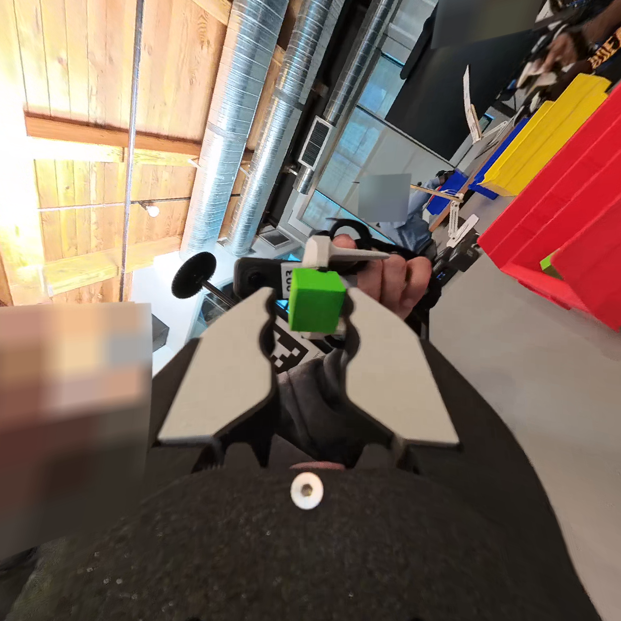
Operator: Distance of pixel [507, 537] from the lens? Use inches. No need to be exact. Just the number.
Robot: 2
Operator: Distance of pixel [97, 158] from the lens? Use inches. No need to be exact. Just the number.
Robot: 81
Operator: Distance of pixel [392, 70] from the lens? Use inches. No need to be exact. Just the number.
Robot: 161
